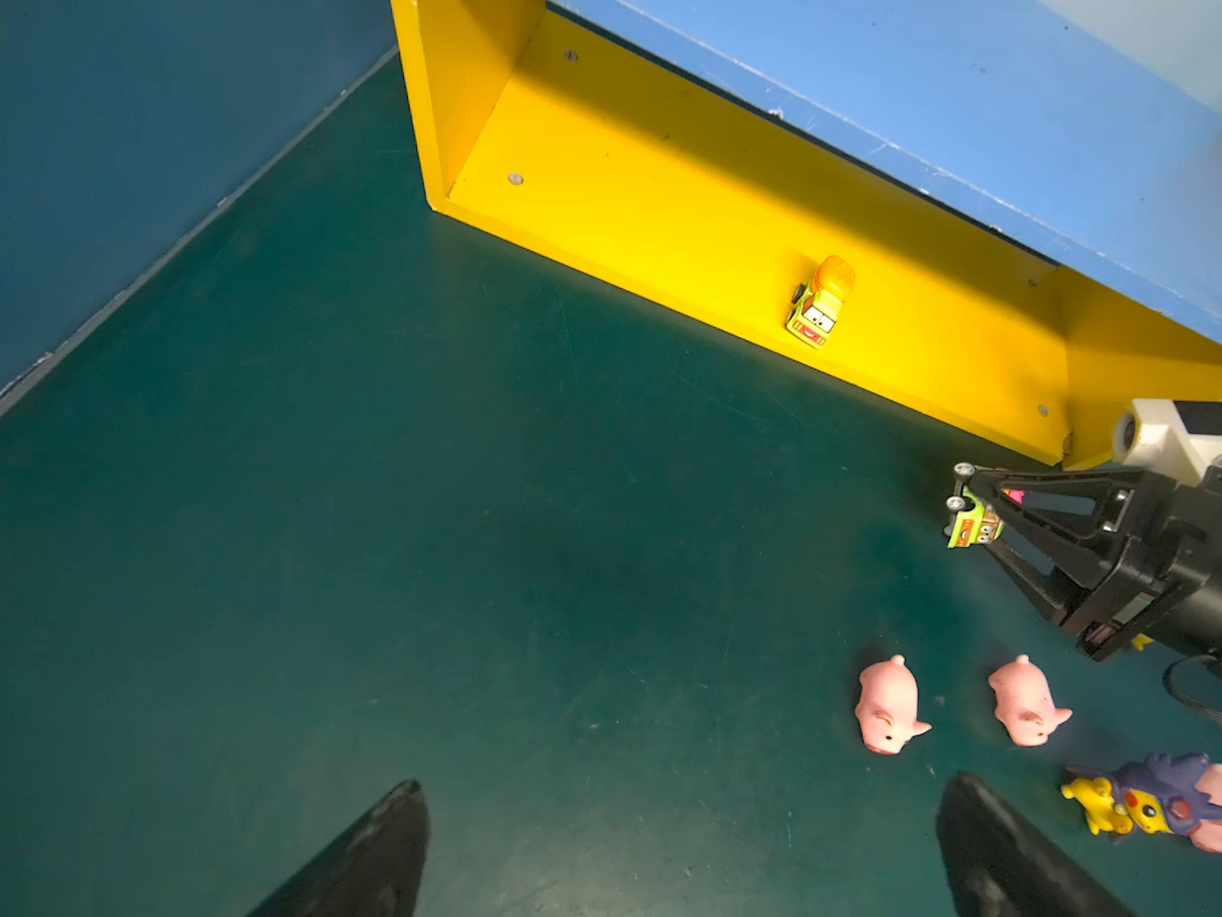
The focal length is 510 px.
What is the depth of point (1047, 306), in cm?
44.2
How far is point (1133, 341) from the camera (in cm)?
37.7
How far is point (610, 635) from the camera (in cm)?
26.9
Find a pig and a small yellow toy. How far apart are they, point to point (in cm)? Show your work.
Pig: at (887, 682), depth ≈ 28.3 cm
Small yellow toy: at (826, 291), depth ≈ 32.9 cm
Offset in the image plane ≈ 21.9 cm
Depth offset = 32.9 - 28.3 = 4.6 cm
Total distance = √(offset in the image plane² + depth offset²) = √(21.9² + 4.6²) = 22.4 cm
